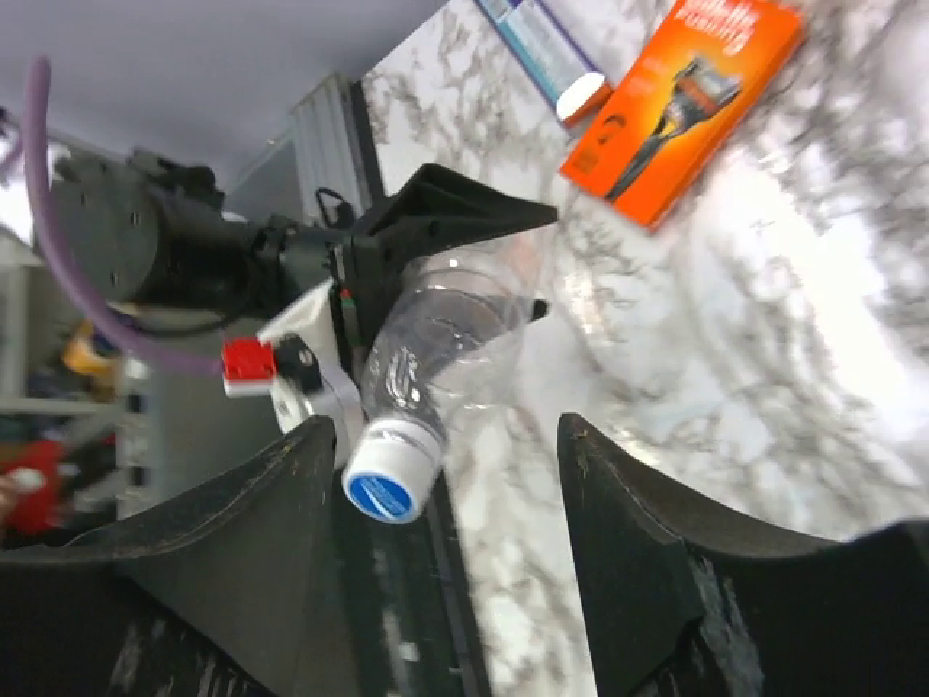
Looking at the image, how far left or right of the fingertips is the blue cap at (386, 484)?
Left: 0.9 in.
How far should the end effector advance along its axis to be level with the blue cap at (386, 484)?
0.5 in.
